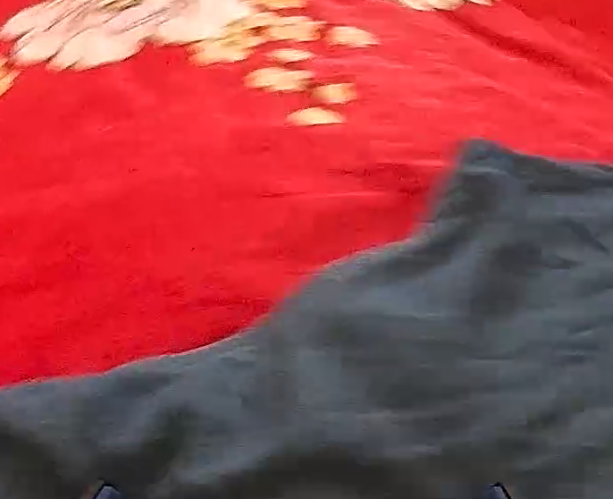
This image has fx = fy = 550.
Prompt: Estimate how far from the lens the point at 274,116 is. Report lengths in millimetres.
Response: About 208 mm

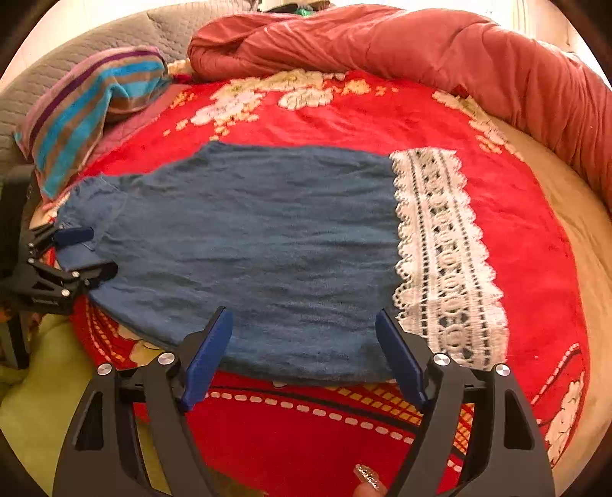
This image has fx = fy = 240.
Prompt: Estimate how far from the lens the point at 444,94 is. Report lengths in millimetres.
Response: About 367 mm

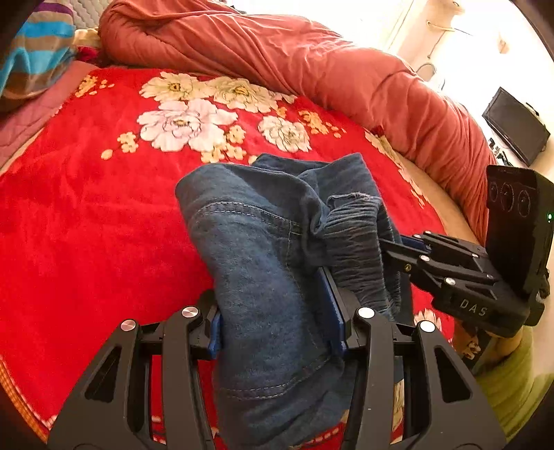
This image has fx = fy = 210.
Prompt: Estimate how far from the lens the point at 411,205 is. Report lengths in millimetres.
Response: About 382 mm

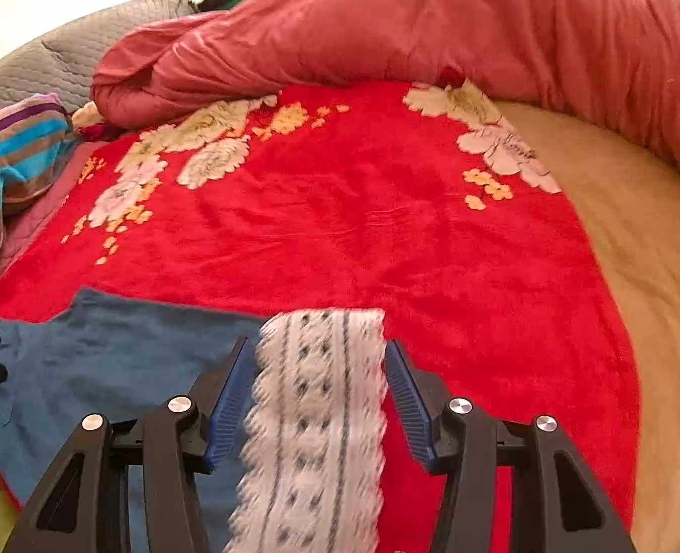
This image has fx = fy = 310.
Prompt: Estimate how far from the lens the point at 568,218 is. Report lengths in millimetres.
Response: About 198 mm

